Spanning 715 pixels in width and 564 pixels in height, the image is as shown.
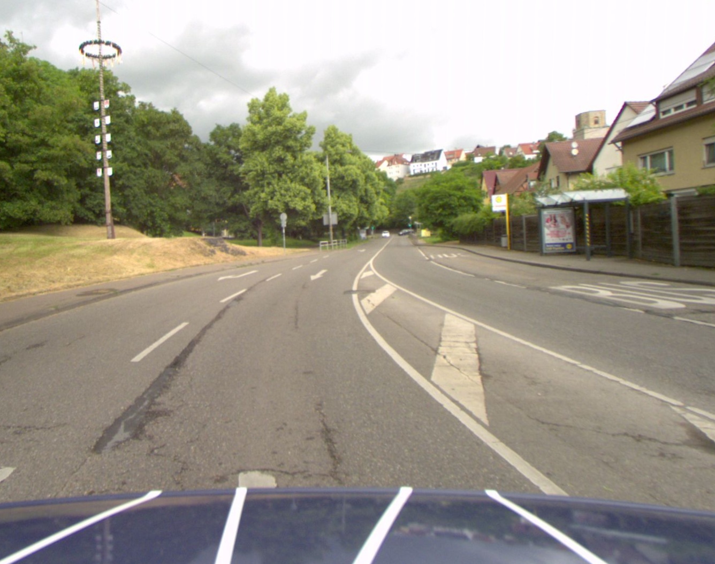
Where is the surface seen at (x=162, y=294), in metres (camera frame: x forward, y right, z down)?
(13.94, -5.94, 0.41)

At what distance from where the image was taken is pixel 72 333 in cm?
813

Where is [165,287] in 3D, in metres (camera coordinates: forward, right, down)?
(15.74, -6.63, 0.22)

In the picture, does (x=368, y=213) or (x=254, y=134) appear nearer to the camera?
(x=254, y=134)

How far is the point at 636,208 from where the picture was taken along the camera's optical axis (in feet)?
67.8

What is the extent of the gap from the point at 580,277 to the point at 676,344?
953 centimetres

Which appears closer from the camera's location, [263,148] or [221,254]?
[221,254]

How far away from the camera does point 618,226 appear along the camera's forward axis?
22447 mm

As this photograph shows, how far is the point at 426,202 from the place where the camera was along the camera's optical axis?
173 feet

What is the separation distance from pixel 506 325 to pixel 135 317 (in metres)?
7.33

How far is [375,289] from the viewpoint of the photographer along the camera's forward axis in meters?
15.2

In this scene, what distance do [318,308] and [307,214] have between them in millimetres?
33525

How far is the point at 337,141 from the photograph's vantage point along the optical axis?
6059 centimetres

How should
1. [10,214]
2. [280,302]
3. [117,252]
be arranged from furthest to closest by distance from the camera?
[10,214]
[117,252]
[280,302]

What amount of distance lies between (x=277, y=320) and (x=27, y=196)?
33.6 meters

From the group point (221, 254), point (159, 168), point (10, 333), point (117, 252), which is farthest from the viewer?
point (159, 168)

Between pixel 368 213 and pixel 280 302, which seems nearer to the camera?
pixel 280 302

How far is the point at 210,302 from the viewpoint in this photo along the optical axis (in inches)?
484

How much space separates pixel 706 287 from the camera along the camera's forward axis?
13.4 metres

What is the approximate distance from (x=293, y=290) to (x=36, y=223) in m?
33.8

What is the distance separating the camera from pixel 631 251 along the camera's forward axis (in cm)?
2090

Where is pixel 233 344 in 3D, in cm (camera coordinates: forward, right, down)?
(762, -203, 100)

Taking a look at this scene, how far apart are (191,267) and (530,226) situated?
59.9 feet
